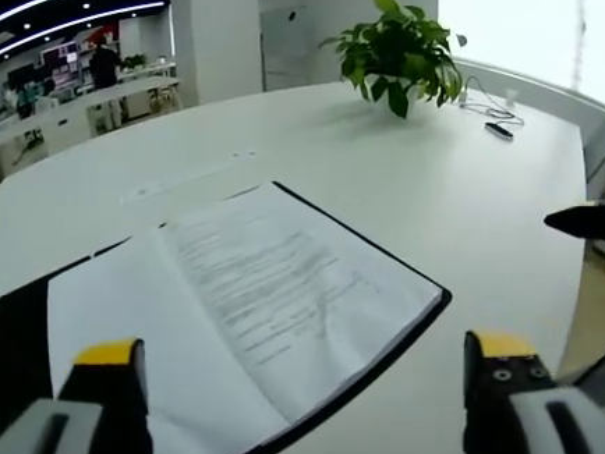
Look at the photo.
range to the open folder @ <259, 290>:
10.7in
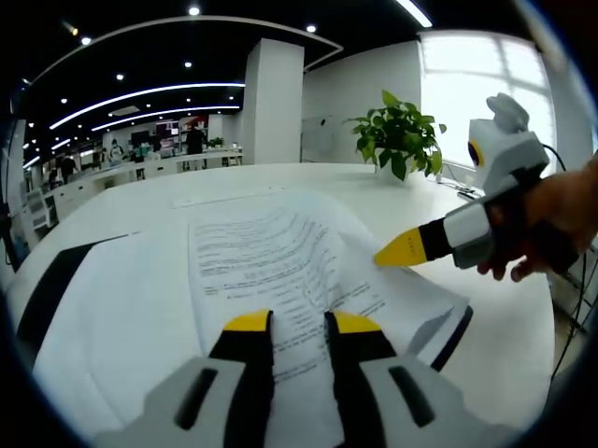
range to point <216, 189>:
18.5in
